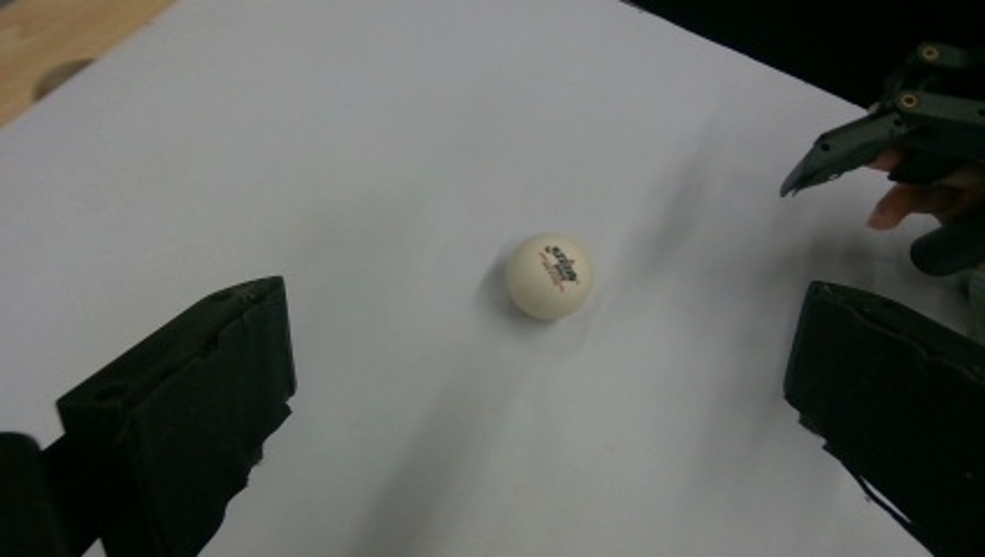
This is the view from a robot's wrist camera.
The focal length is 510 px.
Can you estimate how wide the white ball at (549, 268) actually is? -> 3.7 cm
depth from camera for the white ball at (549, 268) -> 21.7 cm
